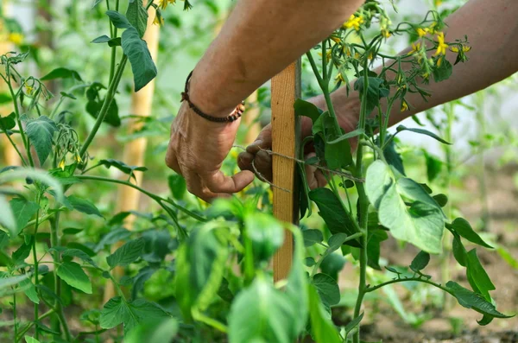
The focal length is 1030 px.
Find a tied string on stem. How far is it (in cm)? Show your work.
Pixel: (301, 162)
Endpoints: (232, 147), (363, 180)
Apparent size = √((363 - 232)² + (180 - 147)²) = 135 px
Physical size ≈ 14.6 cm
Depth = focal length · physical size / apparent size = 1030 · 14.6 / 135 = 111.4 cm
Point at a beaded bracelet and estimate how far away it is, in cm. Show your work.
Pixel: (209, 117)
Endpoints: (181, 93), (236, 119)
Apparent size = √((236 - 181)² + (119 - 93)²) = 61 px
Physical size ≈ 6.7 cm
Depth = focal length · physical size / apparent size = 1030 · 6.7 / 61 = 113.1 cm
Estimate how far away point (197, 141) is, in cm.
113.7
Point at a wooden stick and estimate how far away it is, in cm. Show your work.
Pixel: (286, 165)
Endpoints: (284, 277), (286, 68)
Apparent size = √((286 - 284)² + (277 - 68)²) = 209 px
Physical size ≈ 23.9 cm
Depth = focal length · physical size / apparent size = 1030 · 23.9 / 209 = 117.8 cm
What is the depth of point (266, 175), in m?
1.253
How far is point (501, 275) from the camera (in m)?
1.969
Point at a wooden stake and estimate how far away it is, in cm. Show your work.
Pixel: (135, 144)
Endpoints: (107, 300), (154, 9)
Apparent size = √((154 - 107)² + (300 - 9)²) = 295 px
Physical size ≈ 49.1 cm
Depth = focal length · physical size / apparent size = 1030 · 49.1 / 295 = 171.4 cm
